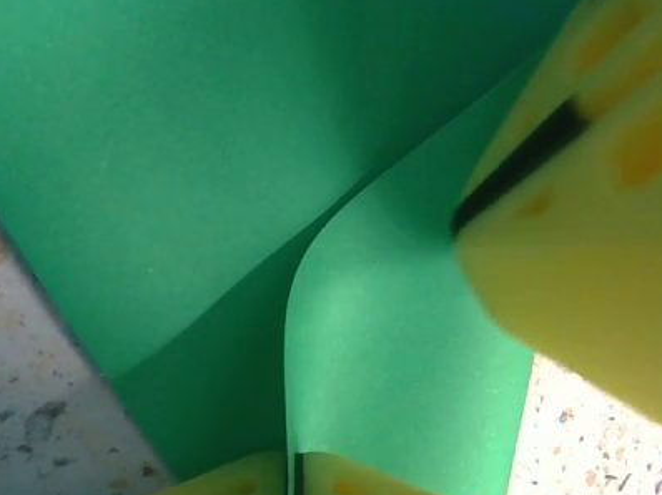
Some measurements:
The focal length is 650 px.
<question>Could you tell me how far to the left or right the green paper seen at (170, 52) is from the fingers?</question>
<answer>Left 16 millimeters.</answer>
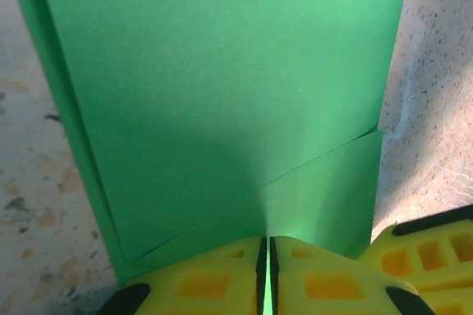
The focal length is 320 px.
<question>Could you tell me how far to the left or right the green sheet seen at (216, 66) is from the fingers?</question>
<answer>Left 10 millimeters.</answer>
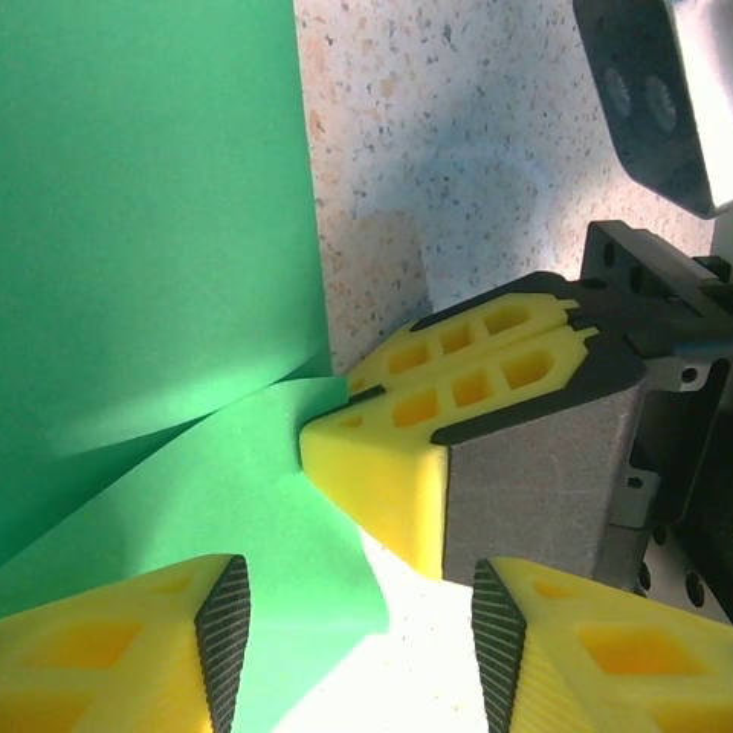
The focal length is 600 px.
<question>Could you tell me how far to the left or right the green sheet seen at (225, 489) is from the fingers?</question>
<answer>Left 28 millimeters.</answer>
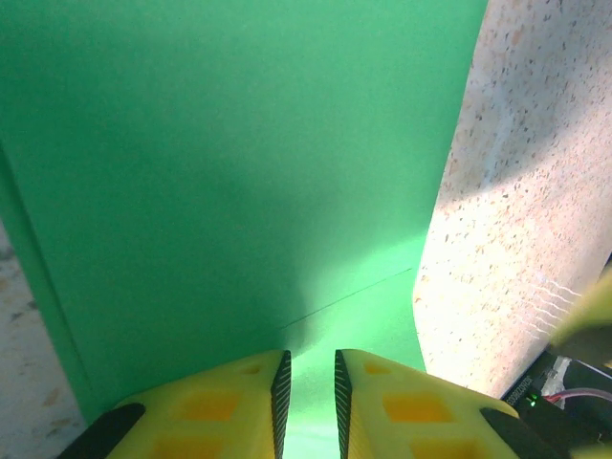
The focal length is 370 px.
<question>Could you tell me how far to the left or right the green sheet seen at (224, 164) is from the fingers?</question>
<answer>Left 15 millimeters.</answer>
